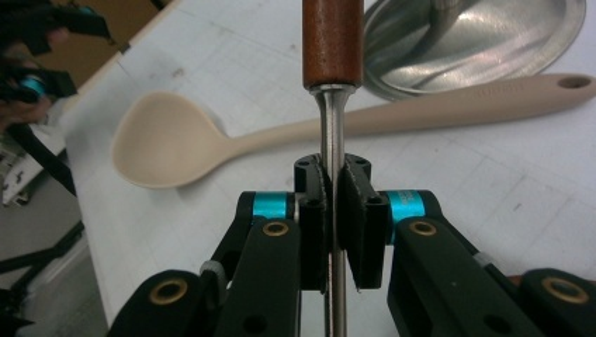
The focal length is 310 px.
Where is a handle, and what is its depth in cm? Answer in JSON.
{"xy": [332, 17], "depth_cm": 9.2}
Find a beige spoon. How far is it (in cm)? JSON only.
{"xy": [170, 146], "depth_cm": 25.6}
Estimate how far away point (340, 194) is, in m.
0.095
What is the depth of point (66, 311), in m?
0.305
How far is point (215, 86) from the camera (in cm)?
31.2
